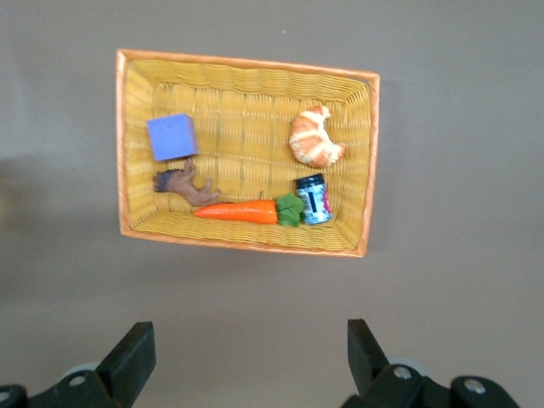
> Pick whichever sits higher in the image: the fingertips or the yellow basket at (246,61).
In the image, the yellow basket at (246,61) appears higher than the fingertips.
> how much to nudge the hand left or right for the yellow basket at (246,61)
Something like 1.0 inches to the left.
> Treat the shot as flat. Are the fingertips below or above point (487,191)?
In the shot, the fingertips are below point (487,191).
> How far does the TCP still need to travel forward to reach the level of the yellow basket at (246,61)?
About 13.2 inches along the axis.
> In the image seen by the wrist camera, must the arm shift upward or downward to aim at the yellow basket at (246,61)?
Shift up, then it points at the yellow basket at (246,61).
